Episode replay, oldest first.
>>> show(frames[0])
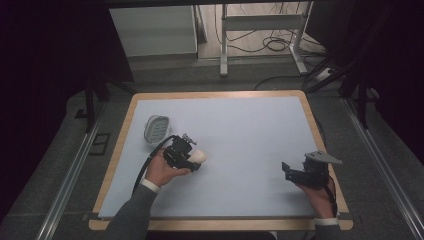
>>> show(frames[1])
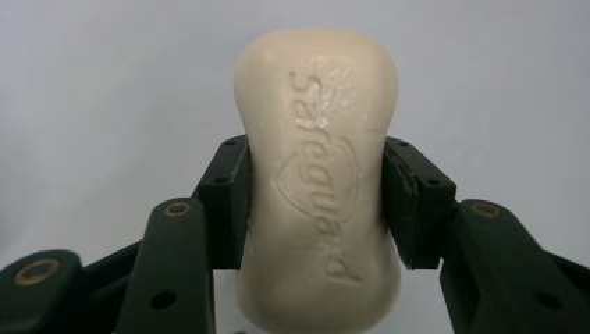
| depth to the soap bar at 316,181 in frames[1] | 7 cm |
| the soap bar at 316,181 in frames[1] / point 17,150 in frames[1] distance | 16 cm |
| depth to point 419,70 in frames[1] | 17 cm |
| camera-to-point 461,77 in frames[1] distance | 17 cm |
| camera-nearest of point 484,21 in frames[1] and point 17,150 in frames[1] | point 17,150 in frames[1] |
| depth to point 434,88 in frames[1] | 17 cm |
